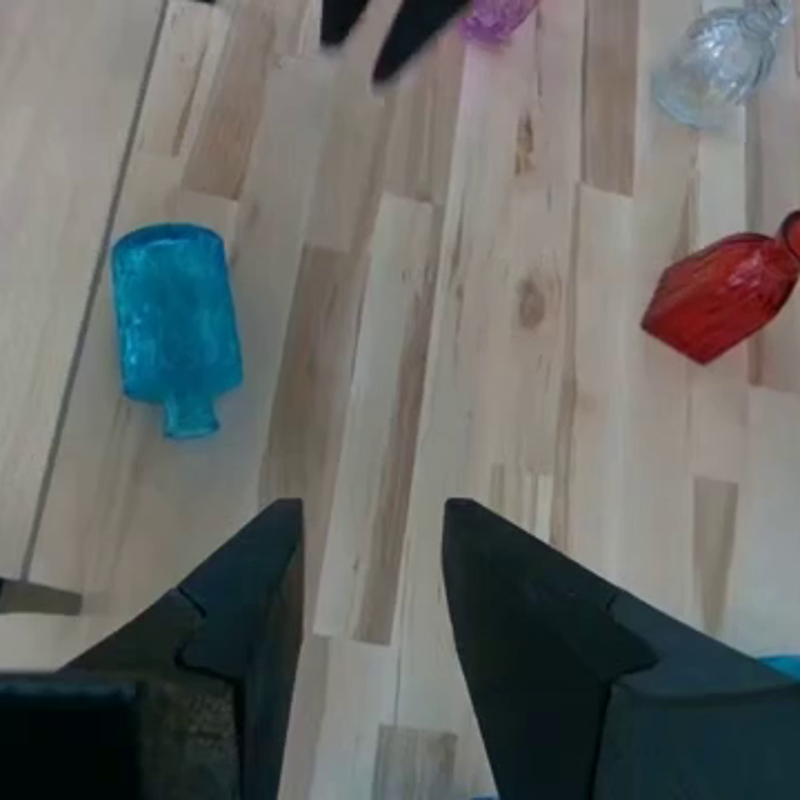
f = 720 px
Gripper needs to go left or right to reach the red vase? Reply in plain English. Aligning the TCP with the red vase requires a shift to the right.
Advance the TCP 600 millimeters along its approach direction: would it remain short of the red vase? Nope
